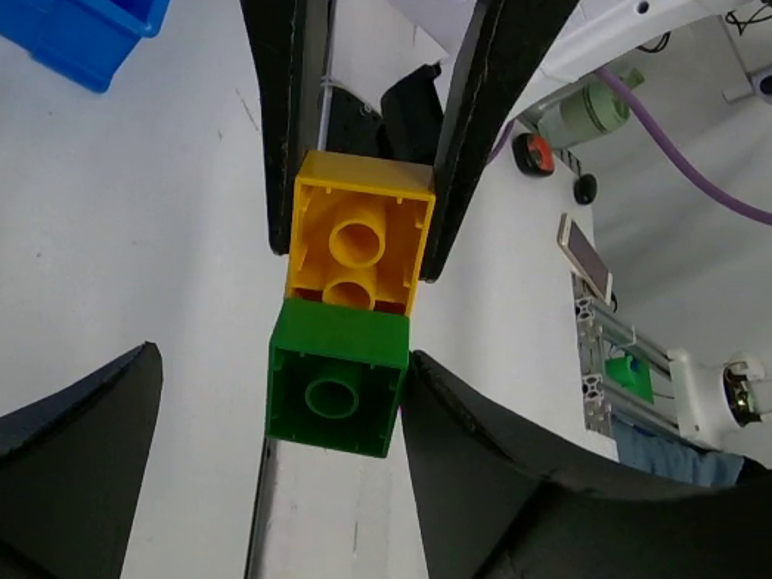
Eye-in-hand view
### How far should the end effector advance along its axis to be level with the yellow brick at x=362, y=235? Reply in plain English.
Only counting the approach direction, the yellow brick at x=362, y=235 is forward of the fingertip plane by 2 centimeters.

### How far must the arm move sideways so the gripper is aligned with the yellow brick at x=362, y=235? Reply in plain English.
Compared with the fingertips, the yellow brick at x=362, y=235 sits off to the side by 2 centimeters right.

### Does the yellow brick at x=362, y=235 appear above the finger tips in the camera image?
Yes.

